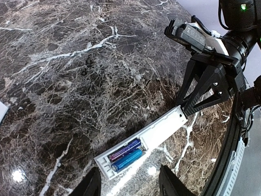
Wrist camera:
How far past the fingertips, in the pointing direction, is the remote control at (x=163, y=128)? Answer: The remote control at (x=163, y=128) is 9.0 centimeters ahead.
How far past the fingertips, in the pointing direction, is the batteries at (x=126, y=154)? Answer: The batteries at (x=126, y=154) is 5.0 centimeters ahead.
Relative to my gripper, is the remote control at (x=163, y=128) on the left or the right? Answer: Looks like right.
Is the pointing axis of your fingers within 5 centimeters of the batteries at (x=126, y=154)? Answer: Yes.
